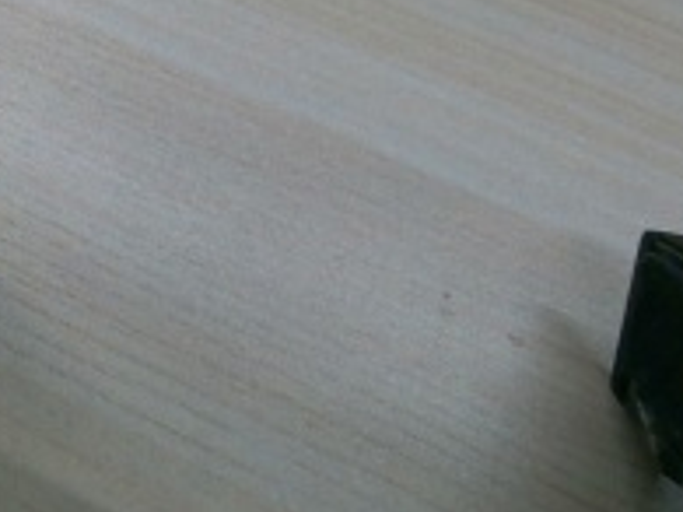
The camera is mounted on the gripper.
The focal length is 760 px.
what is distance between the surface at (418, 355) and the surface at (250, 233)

29 millimeters.

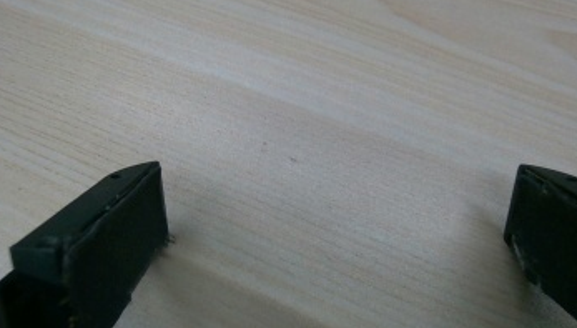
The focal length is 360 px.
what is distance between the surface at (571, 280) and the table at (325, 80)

89 millimeters.

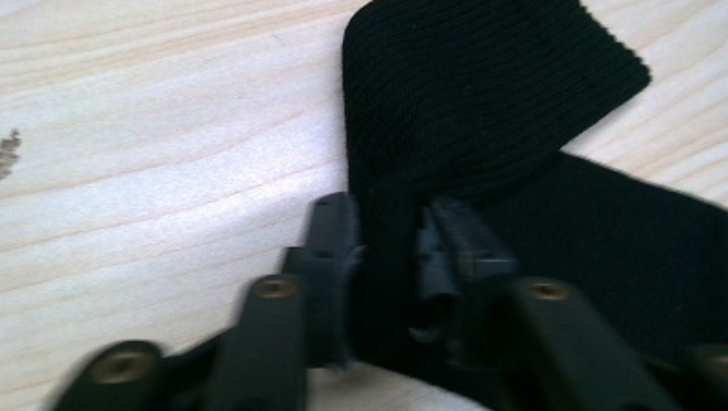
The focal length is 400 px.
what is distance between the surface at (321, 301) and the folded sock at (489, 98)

72 millimeters.

